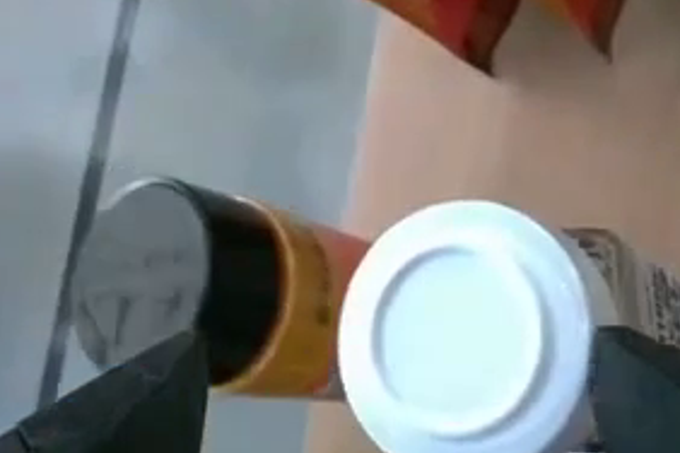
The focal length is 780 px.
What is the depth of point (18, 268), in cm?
202.9
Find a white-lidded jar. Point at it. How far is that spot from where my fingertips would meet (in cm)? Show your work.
Where the fingertips would meet: pixel (405, 362), depth ≈ 11.0 cm
White-lidded jar: pixel (461, 340), depth ≈ 12.0 cm
Forward = object depth - fingertip depth = 12.0 - 11.0 = 1.0 cm
Right of the fingertips ≈ 1.0 cm
Down from the fingertips ≈ -0.1 cm
Distance = √(forward² + right² + down²) = √(1.0² + 1.0² + (-0.1)²) = 1.4 cm
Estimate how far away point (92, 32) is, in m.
2.063
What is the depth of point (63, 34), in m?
2.147
